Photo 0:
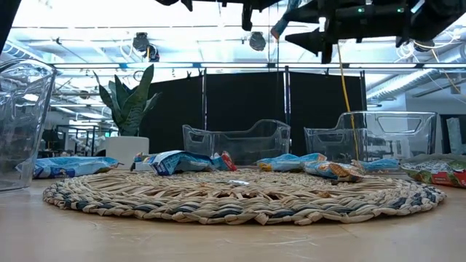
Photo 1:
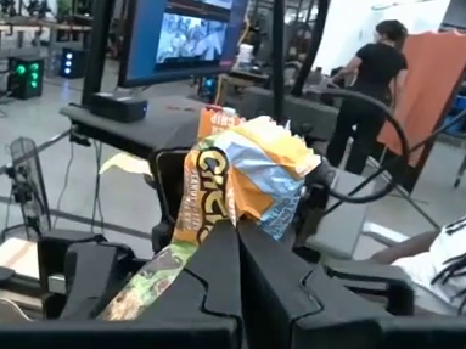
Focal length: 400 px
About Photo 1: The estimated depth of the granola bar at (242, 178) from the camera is 111 mm.
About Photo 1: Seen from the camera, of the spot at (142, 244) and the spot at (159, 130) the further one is the spot at (142, 244).
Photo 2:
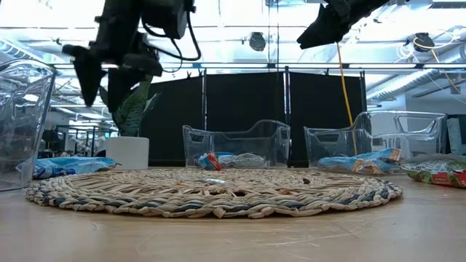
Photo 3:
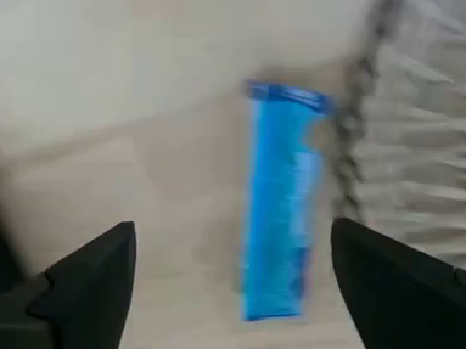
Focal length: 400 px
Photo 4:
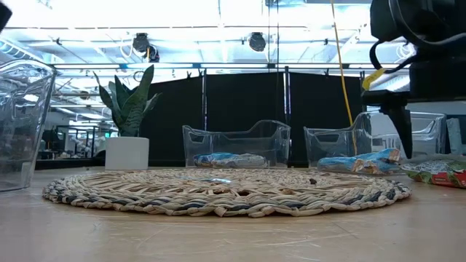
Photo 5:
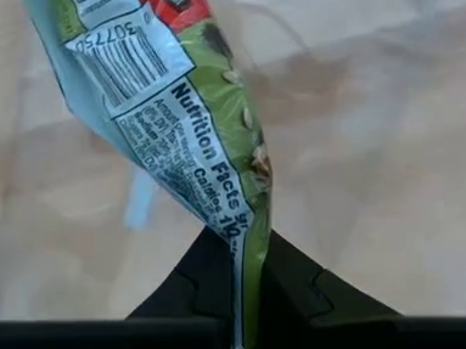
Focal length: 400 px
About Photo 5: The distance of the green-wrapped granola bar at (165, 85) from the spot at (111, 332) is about 52 mm.
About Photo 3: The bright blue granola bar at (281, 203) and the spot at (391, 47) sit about 93 mm from each other.
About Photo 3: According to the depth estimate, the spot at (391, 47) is 186 mm from the camera.
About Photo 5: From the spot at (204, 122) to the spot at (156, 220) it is 113 mm.
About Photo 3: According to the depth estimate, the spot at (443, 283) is 72 mm from the camera.
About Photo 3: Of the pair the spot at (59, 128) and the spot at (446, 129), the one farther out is the spot at (59, 128).
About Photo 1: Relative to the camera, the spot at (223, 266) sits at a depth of 77 mm.
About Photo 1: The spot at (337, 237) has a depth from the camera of 845 mm.
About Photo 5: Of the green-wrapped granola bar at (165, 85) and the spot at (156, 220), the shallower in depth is the green-wrapped granola bar at (165, 85).
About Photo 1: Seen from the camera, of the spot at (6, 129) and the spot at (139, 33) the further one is the spot at (6, 129).
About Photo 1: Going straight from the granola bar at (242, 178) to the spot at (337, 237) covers 774 mm.
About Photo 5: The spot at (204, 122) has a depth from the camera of 77 mm.
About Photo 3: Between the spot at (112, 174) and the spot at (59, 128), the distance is 45 mm.
